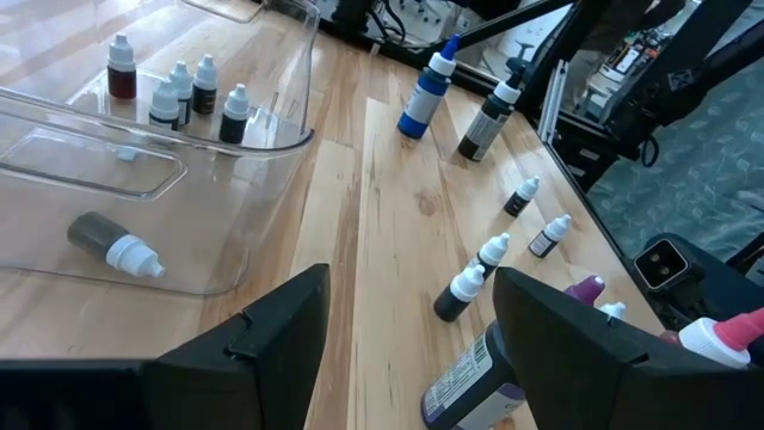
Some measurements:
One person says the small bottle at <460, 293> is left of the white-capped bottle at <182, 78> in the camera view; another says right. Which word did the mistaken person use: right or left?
Left
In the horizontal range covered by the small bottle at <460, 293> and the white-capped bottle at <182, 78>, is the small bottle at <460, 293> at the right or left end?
Right
